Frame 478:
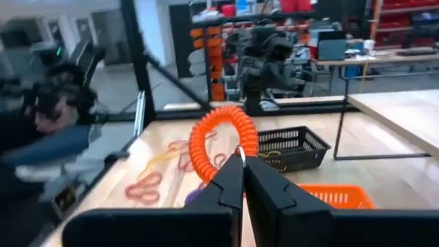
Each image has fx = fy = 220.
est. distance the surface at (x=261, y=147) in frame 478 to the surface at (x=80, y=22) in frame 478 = 3.96 metres.
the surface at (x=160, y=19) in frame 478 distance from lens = 3.48 metres.
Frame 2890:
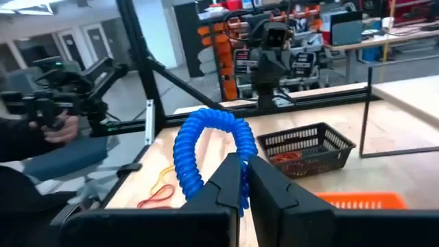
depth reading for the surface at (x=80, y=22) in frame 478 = 3.36 metres.
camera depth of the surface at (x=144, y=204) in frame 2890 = 0.44 metres.
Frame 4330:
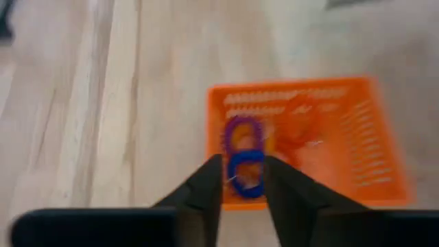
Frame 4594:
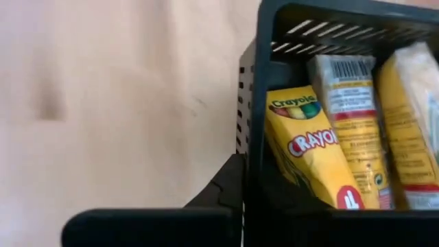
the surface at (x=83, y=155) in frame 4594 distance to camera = 0.16 metres.
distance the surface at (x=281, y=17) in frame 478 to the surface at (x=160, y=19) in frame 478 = 2.27 metres.
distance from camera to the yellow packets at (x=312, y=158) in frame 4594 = 0.11 metres.
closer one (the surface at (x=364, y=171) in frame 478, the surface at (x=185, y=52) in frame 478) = The surface at (x=364, y=171) in frame 478.
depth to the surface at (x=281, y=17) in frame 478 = 1.90 metres.
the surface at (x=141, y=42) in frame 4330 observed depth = 0.34 metres.
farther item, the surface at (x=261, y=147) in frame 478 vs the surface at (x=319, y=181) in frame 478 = The surface at (x=261, y=147) in frame 478.
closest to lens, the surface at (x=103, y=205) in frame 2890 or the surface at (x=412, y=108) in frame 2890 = The surface at (x=412, y=108) in frame 2890.
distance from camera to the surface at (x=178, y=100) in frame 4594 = 0.16 metres.
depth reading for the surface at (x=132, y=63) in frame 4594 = 0.16 metres.
